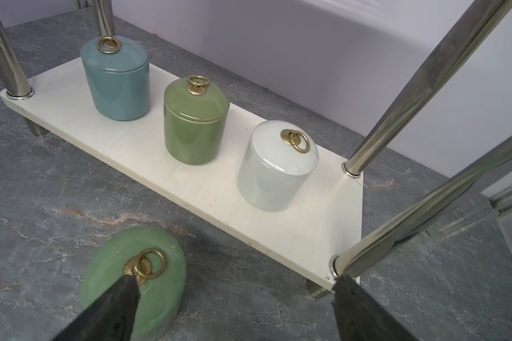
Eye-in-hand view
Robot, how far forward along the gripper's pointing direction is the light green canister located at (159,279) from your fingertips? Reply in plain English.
Ignoring sideways offset, the light green canister located at (159,279) is ahead of the fingertips along the tool axis by 0.062 m.
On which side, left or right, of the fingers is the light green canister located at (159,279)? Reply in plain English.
To bring the tool in line with the light green canister located at (159,279), nudge it left.
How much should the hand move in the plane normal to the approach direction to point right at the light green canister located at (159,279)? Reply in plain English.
The alignment correction needed for the light green canister located at (159,279) in the gripper's own frame is 0.060 m left and 0.075 m down.
